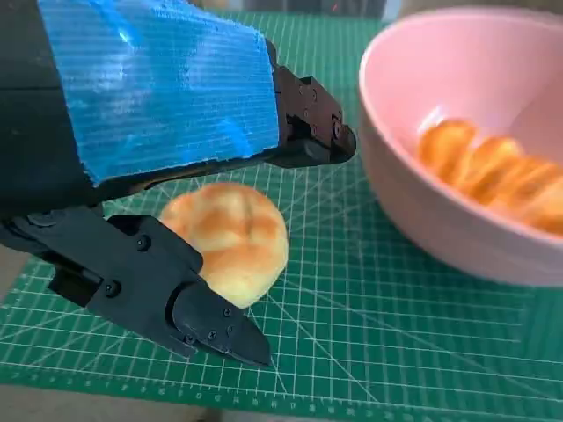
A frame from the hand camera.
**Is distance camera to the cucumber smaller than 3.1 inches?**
No cucumber in view, so I can't say.

**What's the distance from my viewpoint to point <513, 345>? Tell me briefly.**
Maybe 7.6 inches.

**Distance of point <542, 321> from the lens? Tell me briefly.**
Approximately 7.9 inches.

